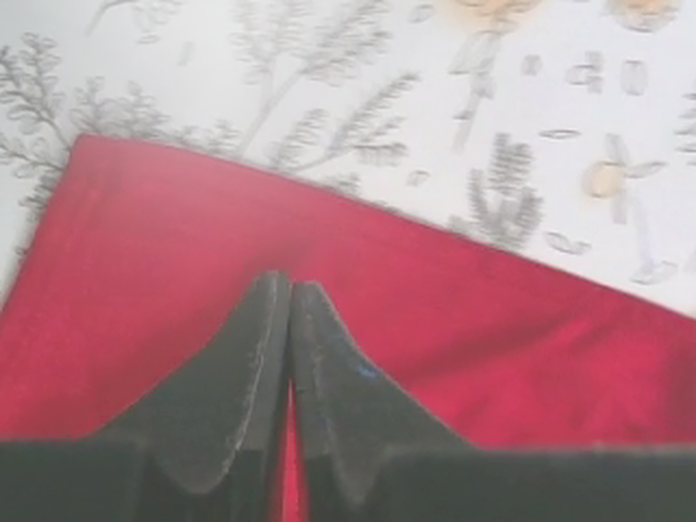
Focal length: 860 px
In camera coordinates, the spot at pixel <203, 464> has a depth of 0.073m.
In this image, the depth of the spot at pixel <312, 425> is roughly 0.085m.
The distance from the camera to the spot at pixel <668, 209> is 0.221m.
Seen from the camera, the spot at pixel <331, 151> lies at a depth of 0.187m.
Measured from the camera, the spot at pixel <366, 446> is 0.079m away.
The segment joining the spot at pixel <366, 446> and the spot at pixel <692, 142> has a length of 0.165m.
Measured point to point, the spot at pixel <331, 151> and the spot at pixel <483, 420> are 0.088m apart.
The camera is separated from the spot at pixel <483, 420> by 0.230m.
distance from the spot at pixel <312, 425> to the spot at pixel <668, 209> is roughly 0.163m
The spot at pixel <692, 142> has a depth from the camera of 0.214m.
